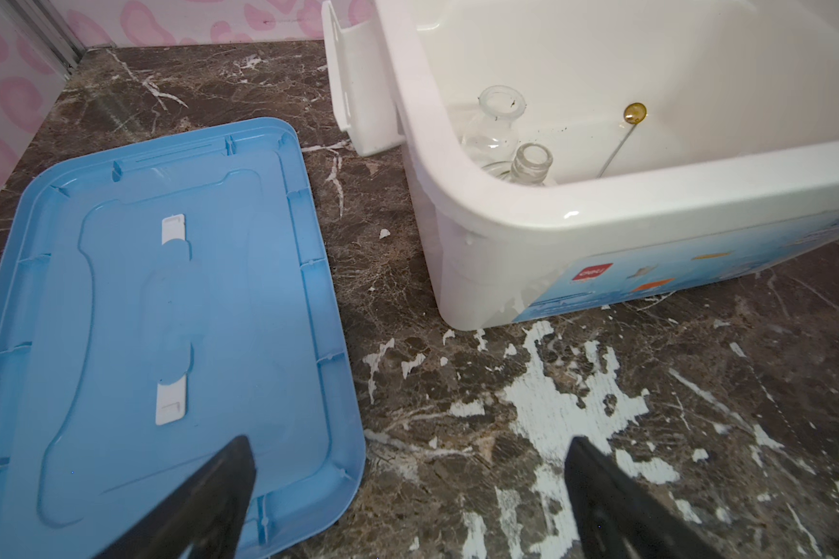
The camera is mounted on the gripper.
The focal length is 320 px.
Would moving the gripper left take it away from the white storage box at <743, 177>?
a: Yes
b: No
a
If the blue lid at <163, 337> stays put, which way does the white storage box at <743, 177> go to reach it, right or left?
a: right
b: left
b
depth relative to the camera, the blue lid at <163, 337> vs the white storage box at <743, 177>: farther or closer?
a: closer
b: farther
b
Should the blue lid at <163, 337> go down or up in the frame in order to reach the white storage box at <743, 177>?
a: down
b: up
b
